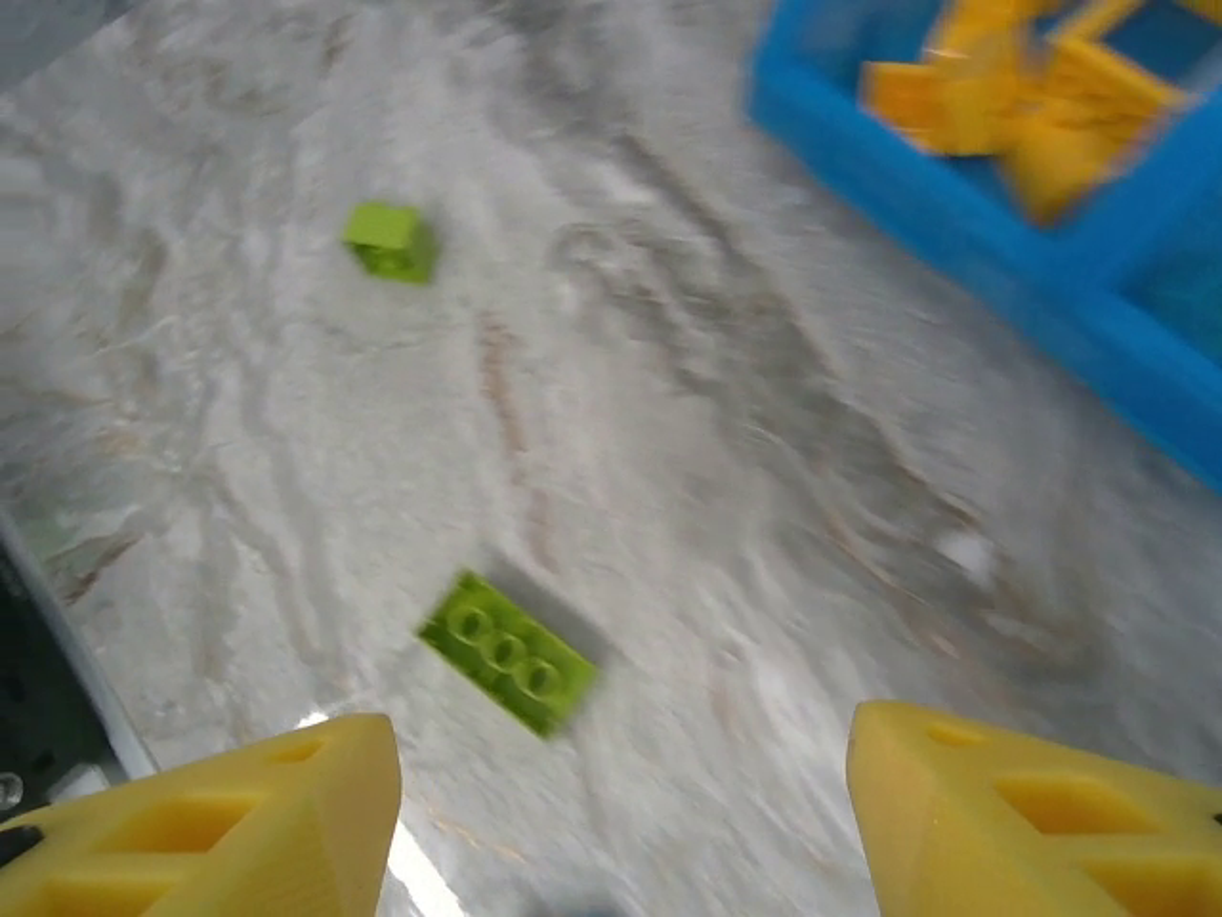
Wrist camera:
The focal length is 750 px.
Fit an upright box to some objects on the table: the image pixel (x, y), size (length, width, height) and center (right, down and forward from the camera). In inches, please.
- green lego brick: [539, 679], [2.4, 1.2, 0.9], [-1.5, 2.9, 11.0] in
- small green block: [396, 243], [1.3, 0.9, 1.2], [-3.9, -3.8, 13.4] in

